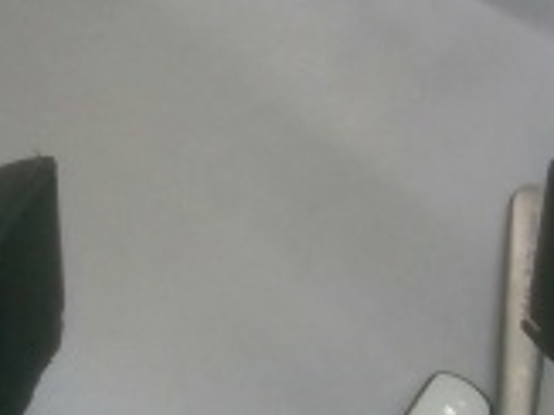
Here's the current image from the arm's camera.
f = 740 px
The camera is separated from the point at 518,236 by 21 cm.
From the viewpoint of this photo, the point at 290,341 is 20 cm away.
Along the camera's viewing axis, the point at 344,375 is 20 cm out.
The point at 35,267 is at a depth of 9 cm.
